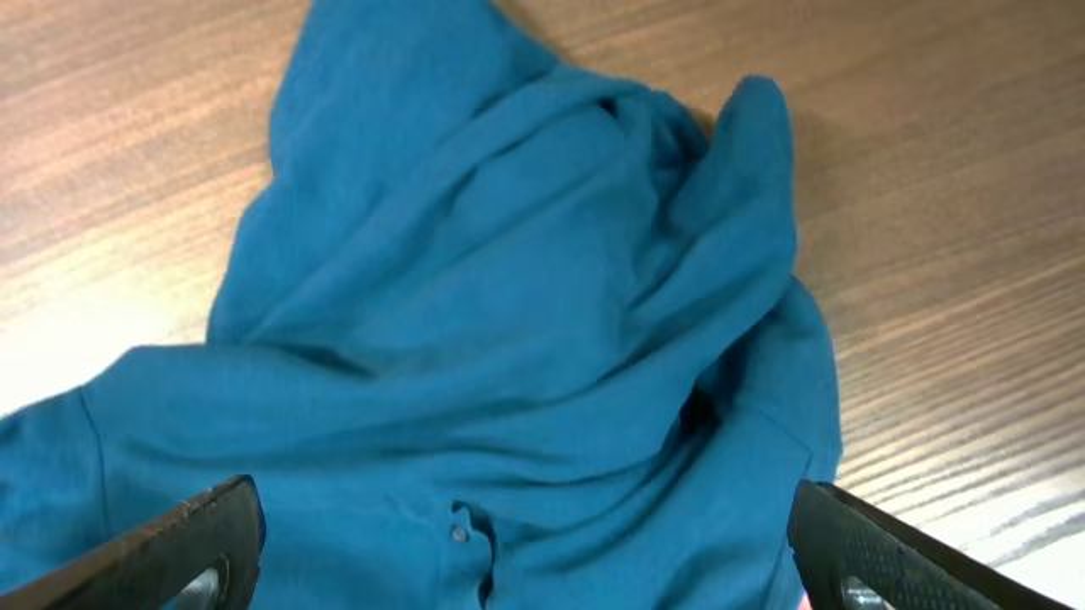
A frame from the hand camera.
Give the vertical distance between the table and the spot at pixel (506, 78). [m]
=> Its height is 0.037 m.
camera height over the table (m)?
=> It's 0.348 m up.
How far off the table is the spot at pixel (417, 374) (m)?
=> Its height is 0.038 m.
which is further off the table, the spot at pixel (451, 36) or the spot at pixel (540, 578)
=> It's the spot at pixel (451, 36).
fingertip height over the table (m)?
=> I'd estimate 0.248 m.
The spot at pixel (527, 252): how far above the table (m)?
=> Its height is 0.041 m.
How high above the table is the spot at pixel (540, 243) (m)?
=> Its height is 0.040 m.
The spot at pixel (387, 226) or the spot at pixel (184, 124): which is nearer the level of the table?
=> The spot at pixel (184, 124) is lower.
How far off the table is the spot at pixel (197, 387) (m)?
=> Its height is 0.041 m.
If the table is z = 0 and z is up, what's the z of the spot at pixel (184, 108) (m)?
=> It's 0.000 m up.
